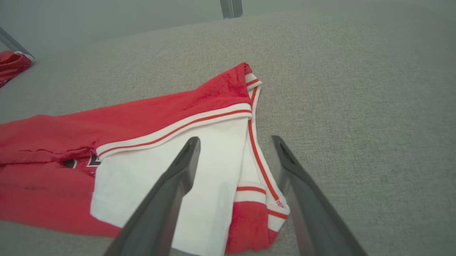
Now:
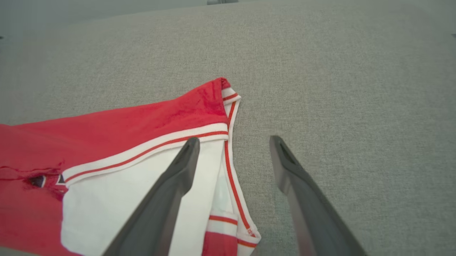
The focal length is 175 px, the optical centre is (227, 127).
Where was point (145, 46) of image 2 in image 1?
[171, 50]
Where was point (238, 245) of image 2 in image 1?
[269, 215]
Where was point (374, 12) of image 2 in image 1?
[382, 13]
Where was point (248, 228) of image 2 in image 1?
[277, 199]
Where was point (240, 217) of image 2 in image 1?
[268, 188]
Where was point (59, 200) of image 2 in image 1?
[91, 176]
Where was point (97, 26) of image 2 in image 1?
[127, 39]
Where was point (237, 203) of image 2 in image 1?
[263, 175]
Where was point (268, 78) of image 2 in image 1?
[286, 68]
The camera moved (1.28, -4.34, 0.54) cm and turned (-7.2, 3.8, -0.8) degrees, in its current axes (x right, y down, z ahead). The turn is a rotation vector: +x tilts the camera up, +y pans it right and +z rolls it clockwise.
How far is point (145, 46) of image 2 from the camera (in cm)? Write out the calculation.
Same point in image 1: (171, 50)
Lens distortion: small
With the camera's turn undone = (171, 50) rotated by (7.2, -3.8, 0.8) degrees = (155, 19)
Disparity in y = 19 - 46 = -27 px
Pixels from centre = 19 - 127 = -108 px
Depth = (focal length * move down - pixels from centre * move ahead) / disparity = (175 * (-4.34) - (-108) * 0.54) / (-27) = (-759.5 - (-58.32)) / (-27) = -701.18 / (-27) = 26.0 cm
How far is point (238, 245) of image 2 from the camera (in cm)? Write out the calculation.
Same point in image 1: (269, 215)
Lens distortion: small
With the camera's turn undone = (269, 215) rotated by (7.2, -3.8, 0.8) degrees = (254, 188)
Disparity in y = 188 - 245 = -57 px
Pixels from centre = 188 - 127 = 61 px
Depth = (focal length * move down - pixels from centre * move ahead) / disparity = (175 * (-4.34) - 61 * 0.54) / (-57) = (-759.5 - 32.94) / (-57) = -792.44 / (-57) = 13.9 cm
